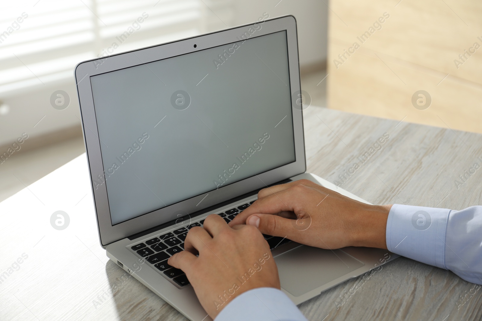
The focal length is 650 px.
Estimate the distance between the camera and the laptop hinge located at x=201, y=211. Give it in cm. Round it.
87cm
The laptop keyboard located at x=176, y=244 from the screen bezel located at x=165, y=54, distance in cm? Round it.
24cm
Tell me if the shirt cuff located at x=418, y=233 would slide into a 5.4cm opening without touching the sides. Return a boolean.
false
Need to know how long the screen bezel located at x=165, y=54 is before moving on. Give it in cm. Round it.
31cm
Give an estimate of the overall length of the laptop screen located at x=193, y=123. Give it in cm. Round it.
28cm
